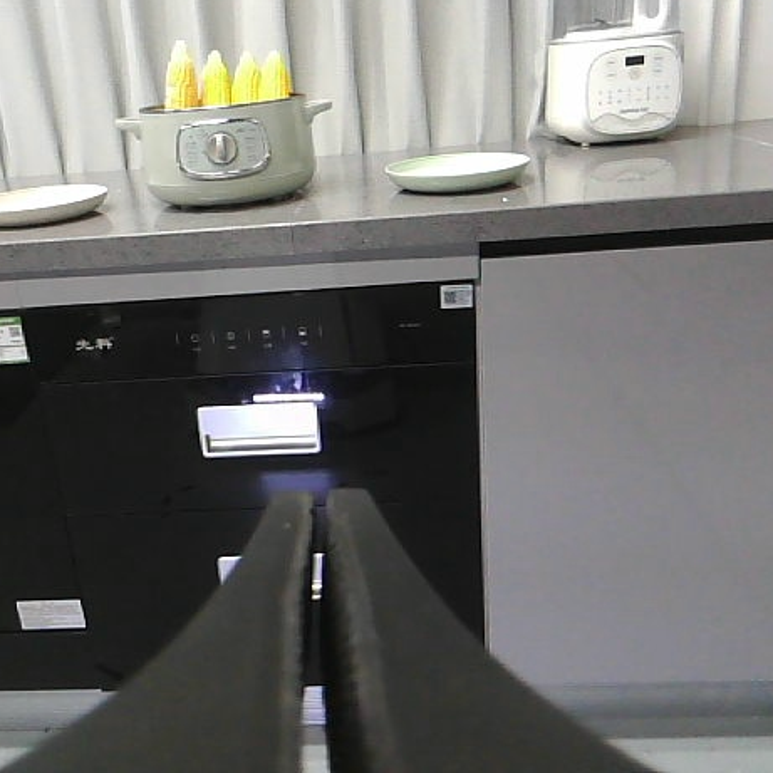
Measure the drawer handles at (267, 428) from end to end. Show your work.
Actual span ≈ 16.6 cm
Opposite edges: (198, 432), (319, 426)
Apparent span = sqrt((319 - 198)^2 + (432 - 426)^2) = 121 px
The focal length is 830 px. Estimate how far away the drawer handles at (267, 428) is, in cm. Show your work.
Depth = focal length * actual span / apparent span = 830 * 16.6 / 121 = 113.9 cm
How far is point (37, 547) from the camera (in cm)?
122.0
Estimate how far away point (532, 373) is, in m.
1.070
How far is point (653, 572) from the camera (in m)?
1.160
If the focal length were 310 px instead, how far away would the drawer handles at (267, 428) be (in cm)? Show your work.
Depth = focal length * actual span / apparent span = 310 * 16.6 / 121 = 42.5 cm
